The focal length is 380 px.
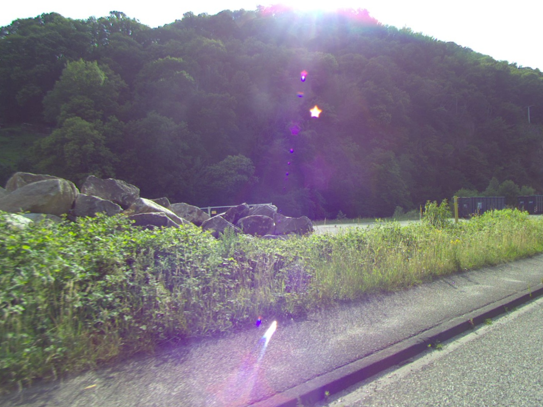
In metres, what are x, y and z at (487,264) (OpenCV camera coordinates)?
(4.51, 1.21, 7.85)

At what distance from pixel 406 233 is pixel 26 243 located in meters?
6.96

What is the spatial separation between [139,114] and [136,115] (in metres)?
0.89

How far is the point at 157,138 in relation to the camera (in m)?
68.2

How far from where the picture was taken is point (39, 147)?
230ft

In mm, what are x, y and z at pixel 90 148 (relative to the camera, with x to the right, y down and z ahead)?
(-28025, -8180, 59609)

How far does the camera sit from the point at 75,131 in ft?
200

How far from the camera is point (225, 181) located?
74.1 meters

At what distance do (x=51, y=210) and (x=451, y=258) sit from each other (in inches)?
296

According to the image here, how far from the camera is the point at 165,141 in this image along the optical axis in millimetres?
68810

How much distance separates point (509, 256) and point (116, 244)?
8.35 metres

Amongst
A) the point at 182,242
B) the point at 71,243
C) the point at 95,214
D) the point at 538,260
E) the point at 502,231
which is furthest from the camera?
the point at 502,231

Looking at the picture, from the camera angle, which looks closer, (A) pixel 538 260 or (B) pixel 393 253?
(B) pixel 393 253

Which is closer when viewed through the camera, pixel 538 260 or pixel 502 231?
pixel 538 260

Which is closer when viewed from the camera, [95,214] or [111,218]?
[111,218]

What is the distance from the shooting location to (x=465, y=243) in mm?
8456

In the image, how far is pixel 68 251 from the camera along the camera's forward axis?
453cm

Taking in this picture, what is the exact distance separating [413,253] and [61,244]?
5.92 metres

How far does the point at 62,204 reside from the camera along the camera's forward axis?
273 inches

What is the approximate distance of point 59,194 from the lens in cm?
668

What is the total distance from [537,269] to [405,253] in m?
2.69

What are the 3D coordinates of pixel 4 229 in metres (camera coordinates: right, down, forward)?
(-3.26, 0.31, 4.73)

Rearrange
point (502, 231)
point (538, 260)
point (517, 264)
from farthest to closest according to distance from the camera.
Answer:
point (502, 231), point (538, 260), point (517, 264)
